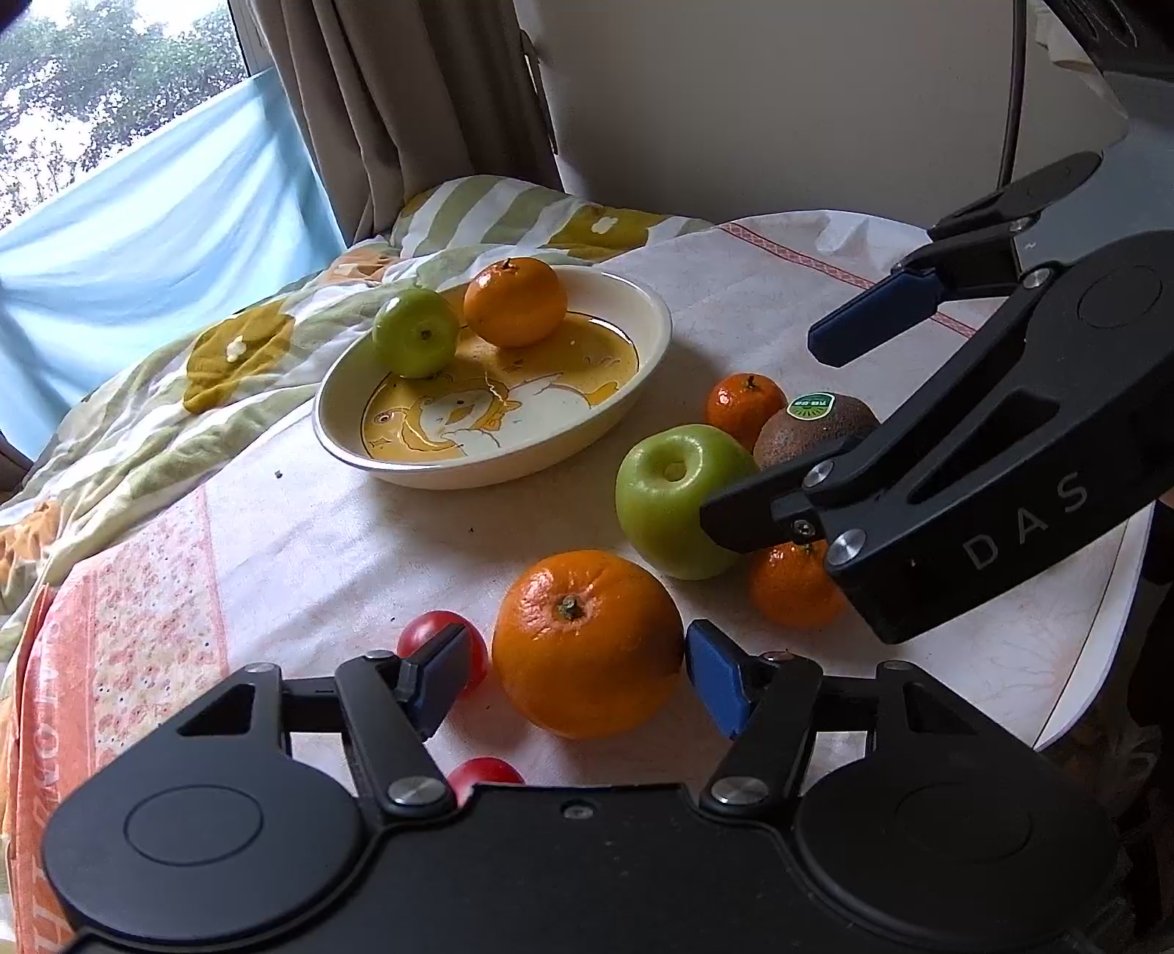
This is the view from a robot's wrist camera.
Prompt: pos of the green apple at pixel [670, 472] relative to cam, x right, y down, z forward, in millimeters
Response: (31, -13, 183)

